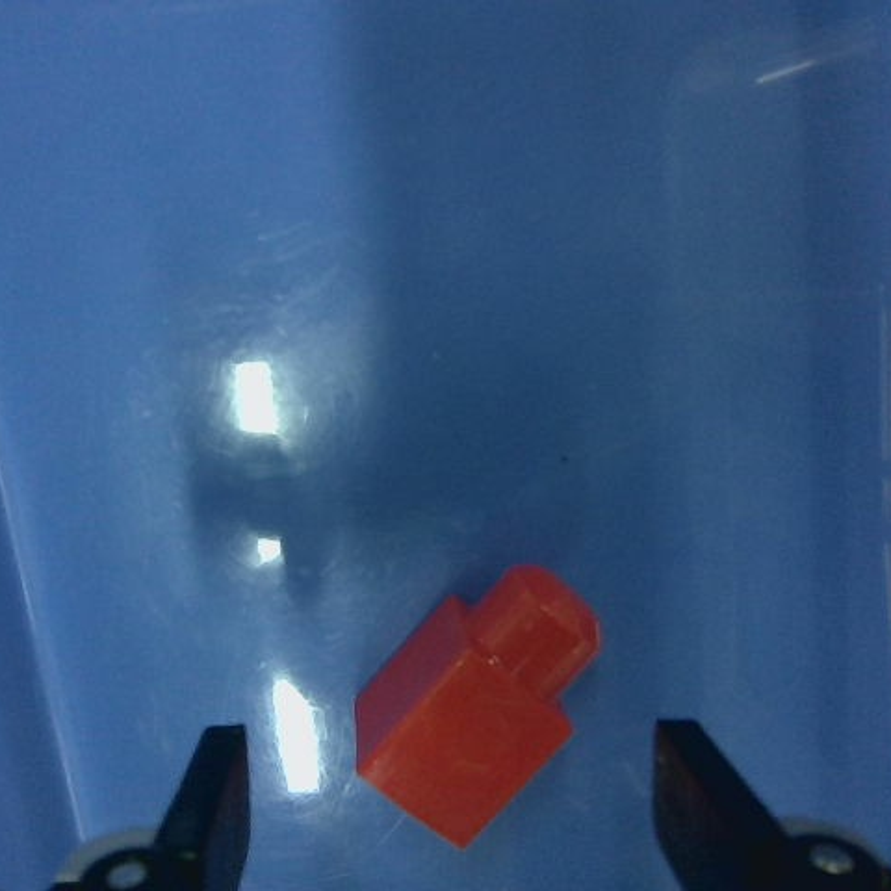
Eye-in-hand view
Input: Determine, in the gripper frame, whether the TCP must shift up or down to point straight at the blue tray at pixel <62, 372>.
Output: up
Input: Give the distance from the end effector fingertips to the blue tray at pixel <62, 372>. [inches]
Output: 4.7 in
